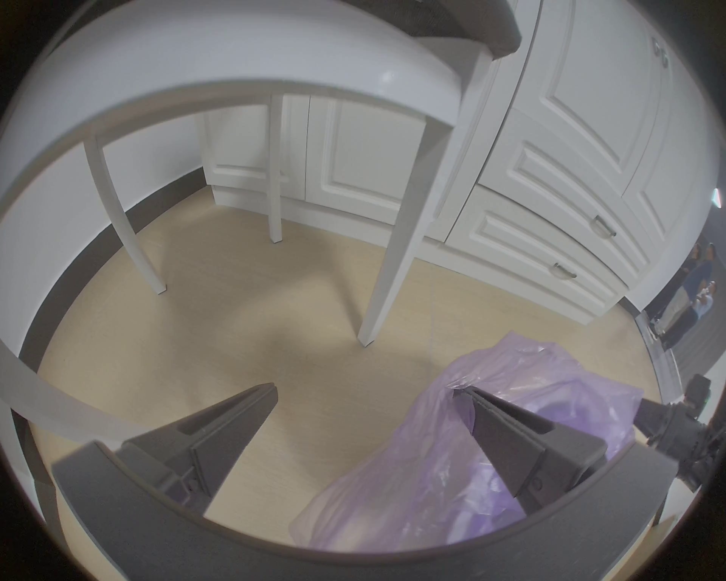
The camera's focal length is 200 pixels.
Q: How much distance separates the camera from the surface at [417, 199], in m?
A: 0.157 metres, roughly.
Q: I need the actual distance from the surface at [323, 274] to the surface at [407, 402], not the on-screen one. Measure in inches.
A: Roughly 13.1 inches.
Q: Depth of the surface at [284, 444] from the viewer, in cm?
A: Roughly 23.4 centimetres.
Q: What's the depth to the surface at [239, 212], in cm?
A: It's about 57.8 centimetres away.
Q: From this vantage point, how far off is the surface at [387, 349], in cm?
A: It's 37.1 centimetres away.
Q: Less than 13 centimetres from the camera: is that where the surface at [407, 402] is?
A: no
